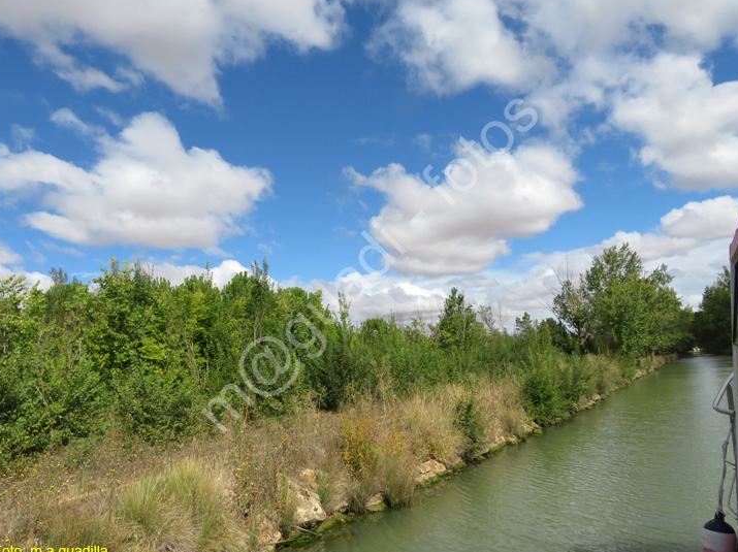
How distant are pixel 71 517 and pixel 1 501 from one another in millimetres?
996

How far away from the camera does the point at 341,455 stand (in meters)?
8.22

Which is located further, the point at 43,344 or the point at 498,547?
the point at 43,344

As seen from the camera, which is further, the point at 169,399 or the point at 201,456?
the point at 169,399

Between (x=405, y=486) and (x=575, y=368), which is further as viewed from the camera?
(x=575, y=368)

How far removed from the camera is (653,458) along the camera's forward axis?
10872 millimetres

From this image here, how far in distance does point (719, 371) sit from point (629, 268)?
14.2 m

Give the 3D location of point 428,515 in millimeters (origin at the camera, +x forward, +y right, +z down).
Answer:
(7861, 1002, 4012)

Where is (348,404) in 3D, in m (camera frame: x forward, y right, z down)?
(11.19, -0.49, 3.07)

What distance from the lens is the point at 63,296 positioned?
50.3 feet

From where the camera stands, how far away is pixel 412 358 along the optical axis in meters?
14.2

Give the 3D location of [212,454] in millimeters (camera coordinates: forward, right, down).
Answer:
(7192, -2394, 2731)

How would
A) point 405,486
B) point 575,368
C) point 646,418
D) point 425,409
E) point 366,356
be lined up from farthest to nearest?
point 575,368, point 646,418, point 366,356, point 425,409, point 405,486

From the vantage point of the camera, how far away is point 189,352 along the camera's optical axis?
11.4 m

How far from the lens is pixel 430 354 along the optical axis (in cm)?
1620

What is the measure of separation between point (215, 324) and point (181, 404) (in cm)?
352

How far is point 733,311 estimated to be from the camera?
13.2 ft

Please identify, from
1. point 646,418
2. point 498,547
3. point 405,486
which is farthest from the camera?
point 646,418

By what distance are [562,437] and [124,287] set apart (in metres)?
12.4

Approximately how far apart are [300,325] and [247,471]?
7.08 metres

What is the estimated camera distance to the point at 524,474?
10.2 meters

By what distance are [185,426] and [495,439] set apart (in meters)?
8.18

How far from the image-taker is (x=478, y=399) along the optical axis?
496 inches
